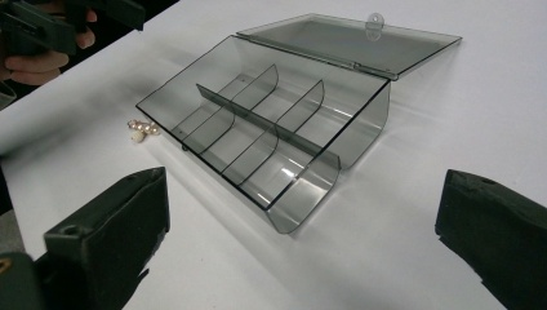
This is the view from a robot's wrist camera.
Operator: the camera and the spot at pixel (35, 116) more than 300 mm apart?
Robot: Yes
Operator: What distance is there between the spot at pixel (445, 216) and the spot at pixel (208, 87) (millimeters)?
Robot: 268 mm
Operator: Camera distance of the trinket near (141, 129) (millimeters)?
Robot: 301 mm
Operator: how far between the trinket near (141, 129) and the spot at pixel (437, 184)
In millimeters, please.
Robot: 280 mm
Operator: If I drew a straight line from the spot at pixel (111, 180) to the spot at pixel (397, 287), how long would it be (millimeters)?
Robot: 258 mm
Operator: So how far away from us is the spot at pixel (437, 184) in this picture (millimeters)?
Robot: 180 mm
